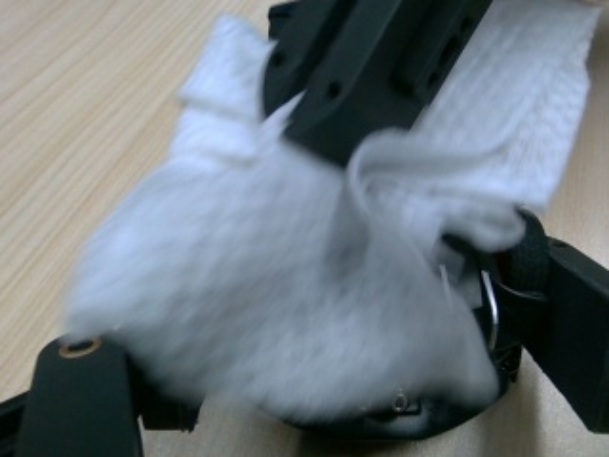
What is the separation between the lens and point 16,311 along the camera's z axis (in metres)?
0.134

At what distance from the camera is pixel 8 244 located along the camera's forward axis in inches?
5.92

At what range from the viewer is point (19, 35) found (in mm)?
238

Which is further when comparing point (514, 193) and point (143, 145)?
point (143, 145)

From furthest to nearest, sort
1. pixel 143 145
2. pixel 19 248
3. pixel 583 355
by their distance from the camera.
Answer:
1. pixel 143 145
2. pixel 19 248
3. pixel 583 355

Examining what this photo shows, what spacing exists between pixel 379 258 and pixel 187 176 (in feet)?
0.114

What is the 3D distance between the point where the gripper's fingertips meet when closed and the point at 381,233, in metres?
0.043

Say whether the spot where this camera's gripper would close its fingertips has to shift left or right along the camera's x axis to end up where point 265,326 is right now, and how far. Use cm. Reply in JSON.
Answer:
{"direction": "left", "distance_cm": 2.5}

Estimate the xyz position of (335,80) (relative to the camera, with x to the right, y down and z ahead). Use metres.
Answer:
(0.005, -0.024, 0.066)

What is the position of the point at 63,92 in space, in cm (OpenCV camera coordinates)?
(-11.2, -6.4, 19.9)

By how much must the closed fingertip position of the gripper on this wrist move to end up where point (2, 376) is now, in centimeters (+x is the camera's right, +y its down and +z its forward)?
(-10.4, 3.5, 1.0)

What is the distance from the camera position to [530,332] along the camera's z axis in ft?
0.259

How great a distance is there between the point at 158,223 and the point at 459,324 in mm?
53

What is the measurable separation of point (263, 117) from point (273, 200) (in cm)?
2.1

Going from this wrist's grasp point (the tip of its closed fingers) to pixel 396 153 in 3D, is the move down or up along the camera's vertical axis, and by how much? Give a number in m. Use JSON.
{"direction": "up", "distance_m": 0.019}

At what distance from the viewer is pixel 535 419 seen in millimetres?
92

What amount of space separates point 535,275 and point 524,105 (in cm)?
3.2

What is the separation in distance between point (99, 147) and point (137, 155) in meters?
0.019

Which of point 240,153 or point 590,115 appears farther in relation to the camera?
point 590,115

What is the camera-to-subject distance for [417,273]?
0.233ft

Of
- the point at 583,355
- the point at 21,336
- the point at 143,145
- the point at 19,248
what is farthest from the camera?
the point at 143,145

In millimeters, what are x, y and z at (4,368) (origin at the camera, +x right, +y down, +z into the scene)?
(-85, 40, 123)

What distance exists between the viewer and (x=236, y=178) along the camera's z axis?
66 millimetres

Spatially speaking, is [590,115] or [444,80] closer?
[444,80]

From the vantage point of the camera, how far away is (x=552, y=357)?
7.5cm

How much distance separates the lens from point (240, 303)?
0.064 m

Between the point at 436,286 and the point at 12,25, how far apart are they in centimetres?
28.6
